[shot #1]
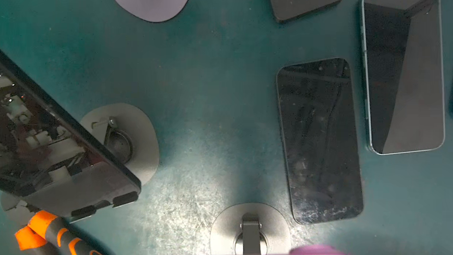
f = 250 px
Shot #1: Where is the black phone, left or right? right
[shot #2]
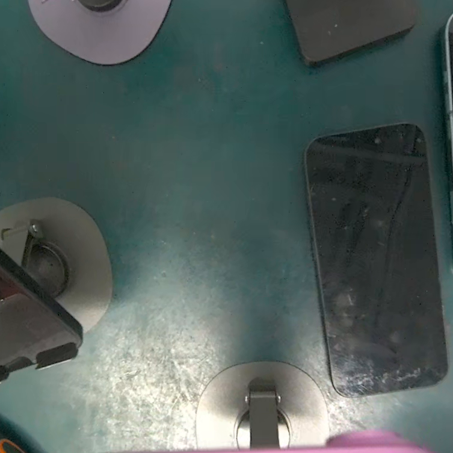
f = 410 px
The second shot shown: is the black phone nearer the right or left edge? right
